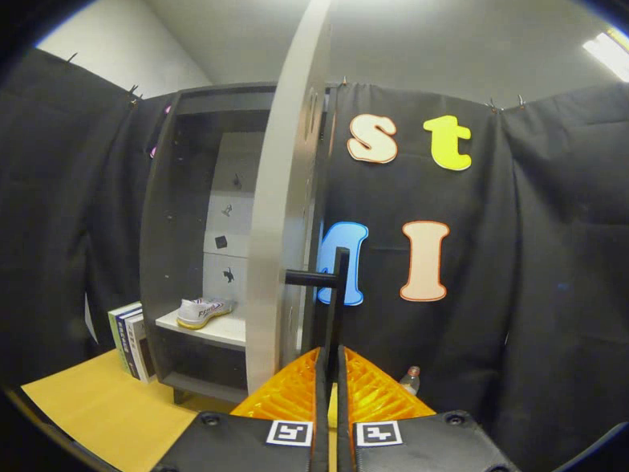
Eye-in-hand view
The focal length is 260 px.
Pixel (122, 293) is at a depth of 79.2 centimetres.
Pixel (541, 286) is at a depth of 61.8 centimetres.
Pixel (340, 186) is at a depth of 87.5 centimetres.
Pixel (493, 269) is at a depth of 74.6 centimetres.
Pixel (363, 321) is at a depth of 83.4 centimetres.
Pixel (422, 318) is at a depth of 80.8 centimetres.
